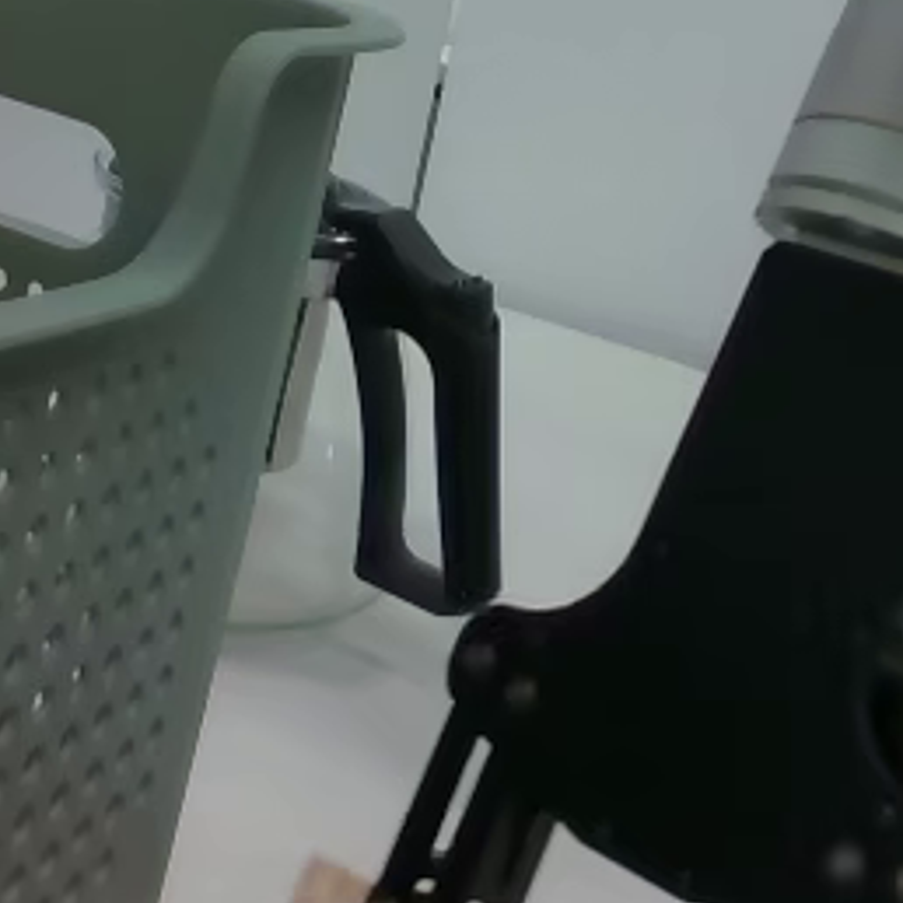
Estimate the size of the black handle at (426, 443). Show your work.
Physical span ≈ 10.8 cm
Edge pixels: (406, 212), (442, 613)
Apparent span = √((442 − 406)² + (613 − 212)²) = 403 px
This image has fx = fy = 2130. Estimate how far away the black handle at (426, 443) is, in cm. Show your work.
Depth = focal length × physical span ÷ apparent span = 2130 × 10.8 ÷ 403 = 57.1 cm
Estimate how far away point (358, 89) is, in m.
1.01
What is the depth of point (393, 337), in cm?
57.9
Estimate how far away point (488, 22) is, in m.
1.00
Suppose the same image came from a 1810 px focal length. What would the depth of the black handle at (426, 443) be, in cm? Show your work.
Depth = focal length × physical span ÷ apparent span = 1810 × 10.8 ÷ 403 = 48.5 cm
